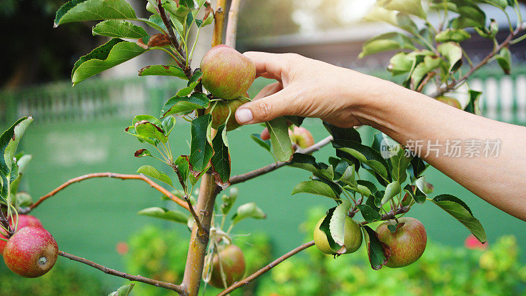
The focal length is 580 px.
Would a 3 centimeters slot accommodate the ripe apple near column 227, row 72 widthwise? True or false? false
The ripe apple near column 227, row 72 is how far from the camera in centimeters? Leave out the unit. 68.9
